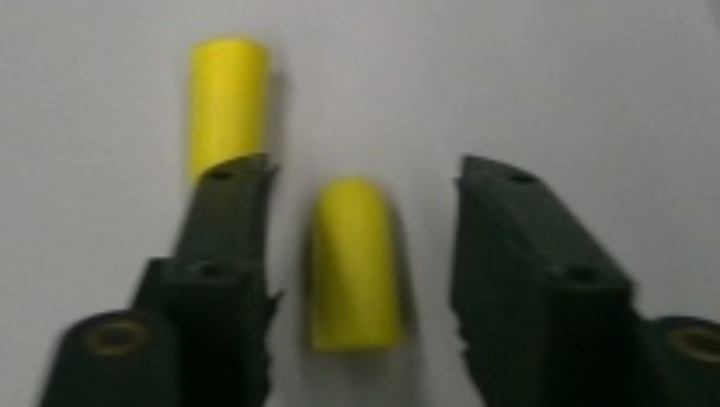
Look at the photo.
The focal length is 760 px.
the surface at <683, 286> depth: 11.5 centimeters
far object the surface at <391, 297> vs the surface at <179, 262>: the surface at <391, 297>
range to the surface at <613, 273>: 7.1 centimeters
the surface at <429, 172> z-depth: 11.9 centimeters
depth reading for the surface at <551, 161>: 11.9 centimeters
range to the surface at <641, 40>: 12.4 centimeters
